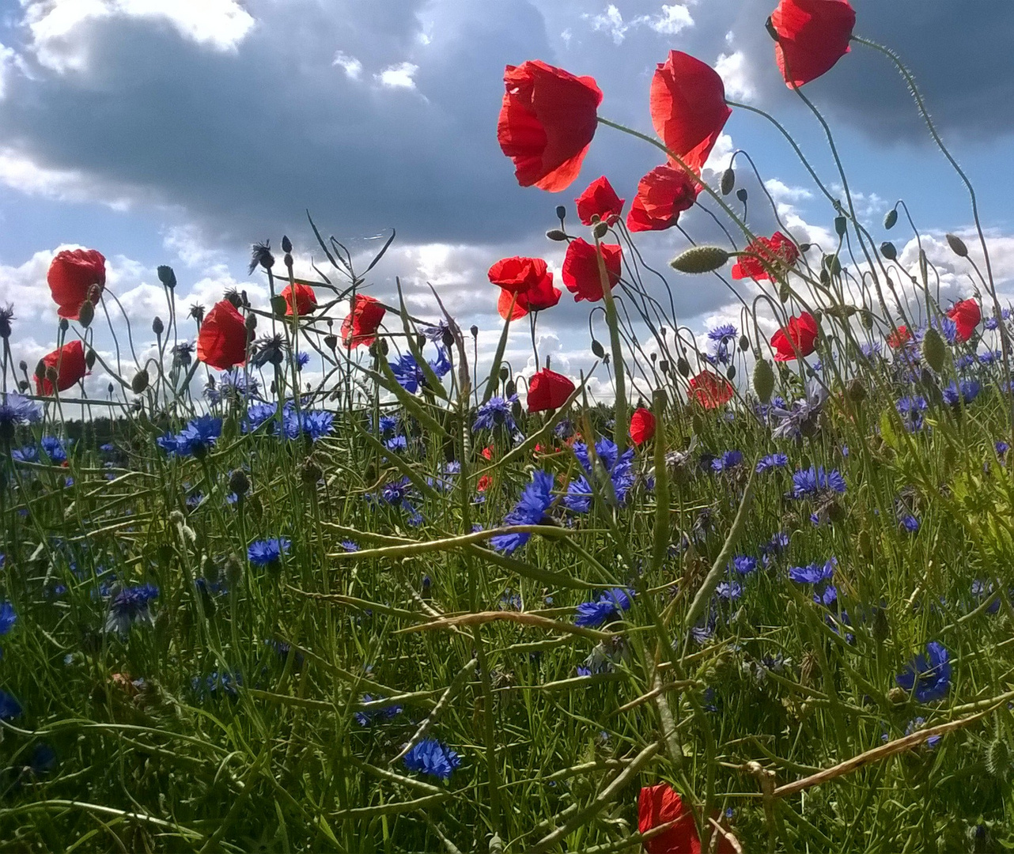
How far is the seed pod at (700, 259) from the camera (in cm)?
45.6
